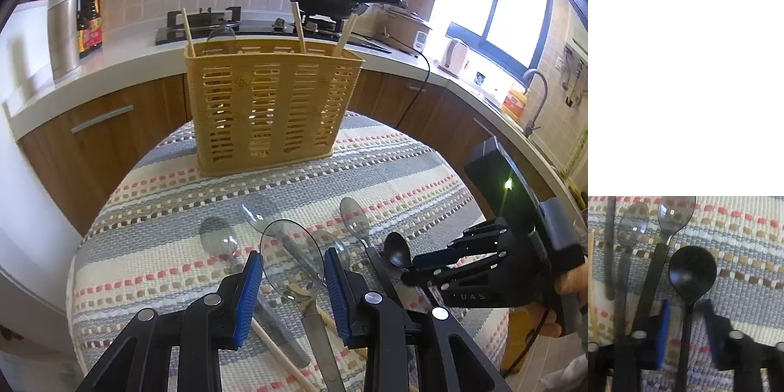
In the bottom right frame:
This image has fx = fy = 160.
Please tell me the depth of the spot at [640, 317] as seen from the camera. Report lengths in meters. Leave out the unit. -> 0.14
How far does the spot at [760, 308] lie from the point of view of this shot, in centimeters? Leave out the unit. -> 13
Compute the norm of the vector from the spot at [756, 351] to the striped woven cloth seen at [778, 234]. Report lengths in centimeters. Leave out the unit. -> 11
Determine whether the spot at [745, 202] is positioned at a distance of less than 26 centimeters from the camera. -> yes
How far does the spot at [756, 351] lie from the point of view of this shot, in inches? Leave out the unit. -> 3
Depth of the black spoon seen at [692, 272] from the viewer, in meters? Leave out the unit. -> 0.12
